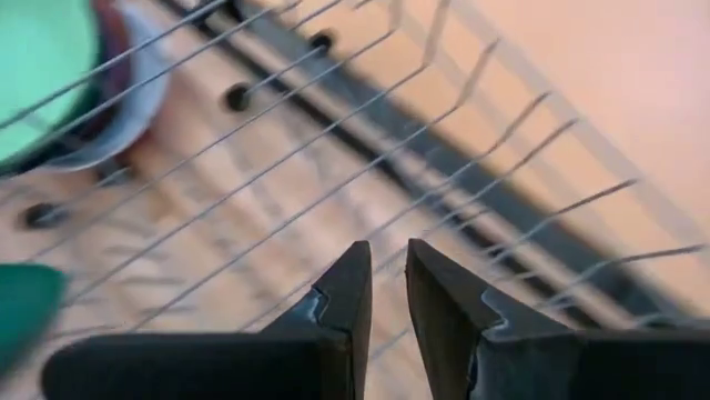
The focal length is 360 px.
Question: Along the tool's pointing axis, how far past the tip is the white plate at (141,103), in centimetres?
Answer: 33.5 cm

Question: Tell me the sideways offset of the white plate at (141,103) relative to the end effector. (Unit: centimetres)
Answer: left by 25.8 cm

